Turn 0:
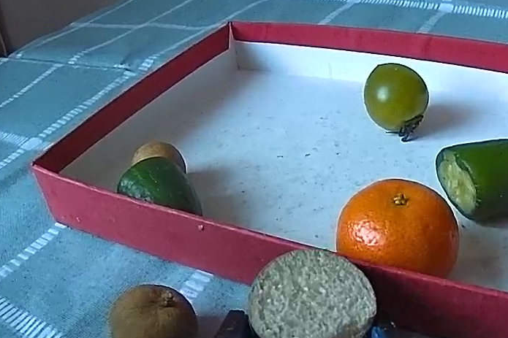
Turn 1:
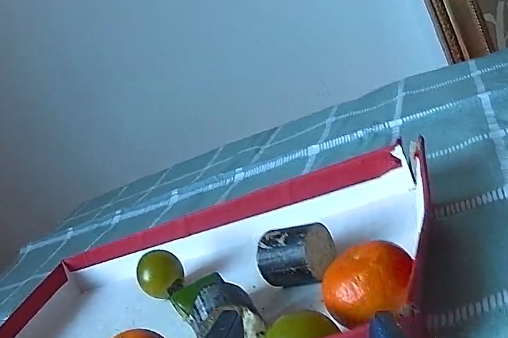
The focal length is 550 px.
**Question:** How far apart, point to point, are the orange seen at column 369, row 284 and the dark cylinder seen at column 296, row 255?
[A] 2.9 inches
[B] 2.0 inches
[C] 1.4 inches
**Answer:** A

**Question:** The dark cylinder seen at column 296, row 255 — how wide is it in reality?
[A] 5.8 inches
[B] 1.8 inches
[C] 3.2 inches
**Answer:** B

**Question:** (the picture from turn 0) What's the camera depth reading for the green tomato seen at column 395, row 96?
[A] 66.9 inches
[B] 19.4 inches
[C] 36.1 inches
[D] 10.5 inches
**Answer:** D

